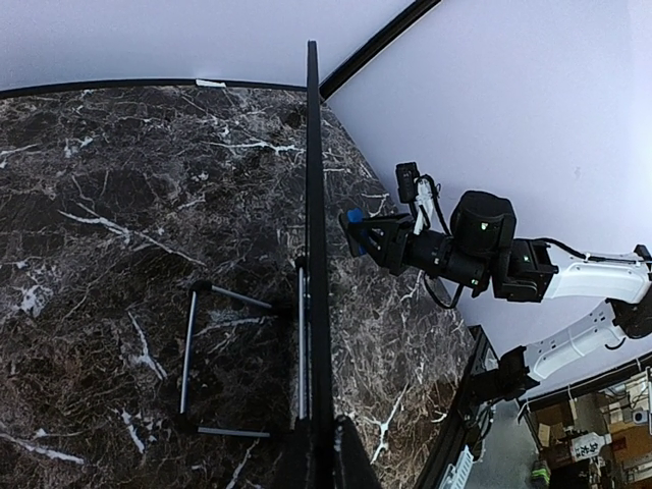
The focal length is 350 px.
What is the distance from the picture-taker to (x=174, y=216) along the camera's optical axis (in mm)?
375

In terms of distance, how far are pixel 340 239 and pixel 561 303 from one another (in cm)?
56.9

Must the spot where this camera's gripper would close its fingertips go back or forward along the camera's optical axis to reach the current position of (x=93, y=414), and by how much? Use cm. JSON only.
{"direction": "forward", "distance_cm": 13.3}

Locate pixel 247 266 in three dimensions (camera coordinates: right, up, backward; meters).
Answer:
(-0.084, -0.024, -0.416)

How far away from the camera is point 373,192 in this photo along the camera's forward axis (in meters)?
0.73

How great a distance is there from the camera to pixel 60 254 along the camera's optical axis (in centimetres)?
26.4

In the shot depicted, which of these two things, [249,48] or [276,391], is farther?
[249,48]

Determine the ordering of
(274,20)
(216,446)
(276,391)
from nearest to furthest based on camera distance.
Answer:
(216,446) < (276,391) < (274,20)

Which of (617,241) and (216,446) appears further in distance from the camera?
(617,241)

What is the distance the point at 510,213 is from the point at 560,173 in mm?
411

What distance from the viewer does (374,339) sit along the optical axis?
51.0 centimetres

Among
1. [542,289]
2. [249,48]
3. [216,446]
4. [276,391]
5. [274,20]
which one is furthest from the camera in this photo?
[249,48]

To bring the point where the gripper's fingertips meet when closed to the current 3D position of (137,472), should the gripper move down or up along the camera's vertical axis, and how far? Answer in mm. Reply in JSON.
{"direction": "down", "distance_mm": 136}

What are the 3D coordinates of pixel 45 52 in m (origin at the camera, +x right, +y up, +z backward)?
(-0.322, 0.229, -0.282)

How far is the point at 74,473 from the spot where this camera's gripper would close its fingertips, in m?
0.25

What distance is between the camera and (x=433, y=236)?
1.461 feet

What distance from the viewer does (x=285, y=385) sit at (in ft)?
1.22

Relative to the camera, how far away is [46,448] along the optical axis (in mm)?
184

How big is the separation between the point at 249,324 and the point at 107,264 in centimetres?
16.6

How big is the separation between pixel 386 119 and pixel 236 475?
788mm

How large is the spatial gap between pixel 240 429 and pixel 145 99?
429 millimetres

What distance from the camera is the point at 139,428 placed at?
0.25 meters

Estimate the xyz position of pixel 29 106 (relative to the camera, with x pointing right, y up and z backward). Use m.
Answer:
(-0.331, 0.161, -0.284)

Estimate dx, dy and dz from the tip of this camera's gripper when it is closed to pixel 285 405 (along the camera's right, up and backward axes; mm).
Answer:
(-37, -122, -266)

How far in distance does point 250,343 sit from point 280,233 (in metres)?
0.17

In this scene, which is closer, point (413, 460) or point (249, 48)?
point (413, 460)

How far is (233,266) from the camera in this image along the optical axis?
40.3 cm
